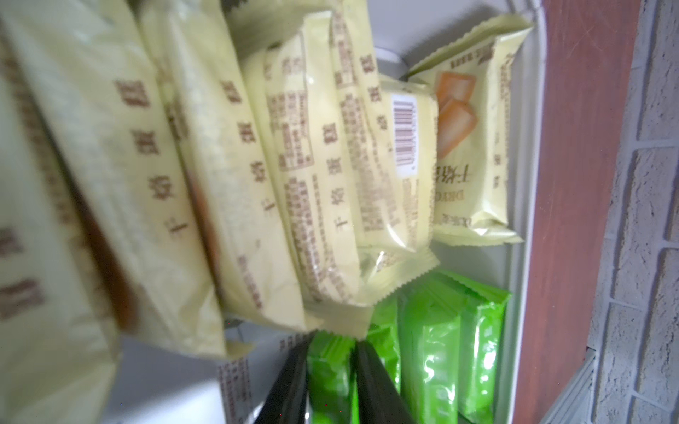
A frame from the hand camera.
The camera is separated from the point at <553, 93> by 222mm.
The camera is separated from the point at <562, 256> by 289mm.
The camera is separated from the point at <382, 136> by 76mm.
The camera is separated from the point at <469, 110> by 91mm.
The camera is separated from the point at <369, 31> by 71mm.
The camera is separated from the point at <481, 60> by 89mm.
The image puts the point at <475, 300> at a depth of 101mm.
